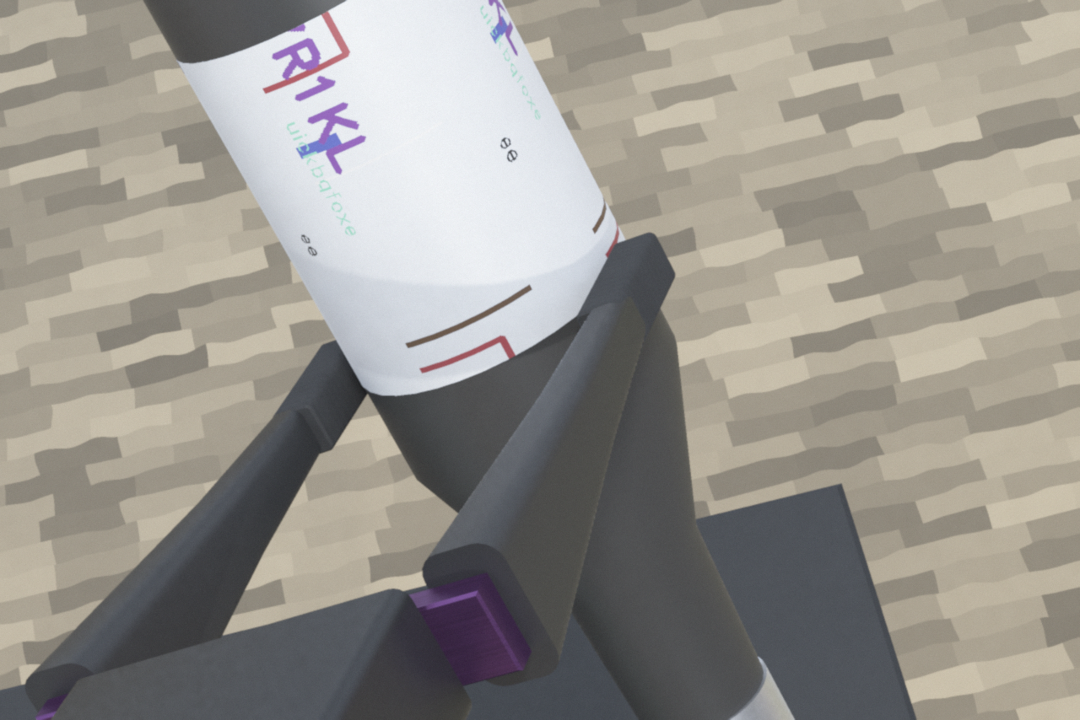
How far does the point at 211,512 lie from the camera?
48.8cm

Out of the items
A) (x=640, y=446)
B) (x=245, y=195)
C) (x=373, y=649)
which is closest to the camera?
(x=373, y=649)

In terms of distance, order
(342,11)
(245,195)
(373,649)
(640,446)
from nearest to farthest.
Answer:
(373,649) → (342,11) → (640,446) → (245,195)

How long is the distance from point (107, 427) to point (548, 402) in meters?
1.350

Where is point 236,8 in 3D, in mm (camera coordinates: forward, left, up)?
(480, 55, 63)

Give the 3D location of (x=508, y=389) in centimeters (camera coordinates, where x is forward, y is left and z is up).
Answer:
(50.8, 0.6, -0.6)

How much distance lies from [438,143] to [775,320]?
4.213 feet

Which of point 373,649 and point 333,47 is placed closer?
point 373,649

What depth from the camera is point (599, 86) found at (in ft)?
6.141

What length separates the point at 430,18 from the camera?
48.7 centimetres

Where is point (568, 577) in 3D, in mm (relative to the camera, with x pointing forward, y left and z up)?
(427, -5, -35)

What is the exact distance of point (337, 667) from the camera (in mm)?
393

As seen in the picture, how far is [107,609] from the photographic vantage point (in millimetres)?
460

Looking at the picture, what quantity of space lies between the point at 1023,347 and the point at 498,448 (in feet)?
4.144

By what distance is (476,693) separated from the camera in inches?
30.27

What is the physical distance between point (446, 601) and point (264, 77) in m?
0.124

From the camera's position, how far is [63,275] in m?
1.838

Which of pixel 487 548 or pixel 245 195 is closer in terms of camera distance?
pixel 487 548

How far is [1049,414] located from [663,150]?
328 millimetres

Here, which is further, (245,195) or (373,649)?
(245,195)

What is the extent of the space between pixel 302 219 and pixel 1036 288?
1.307 meters

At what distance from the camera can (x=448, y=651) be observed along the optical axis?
412 mm

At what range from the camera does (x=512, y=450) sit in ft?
1.446
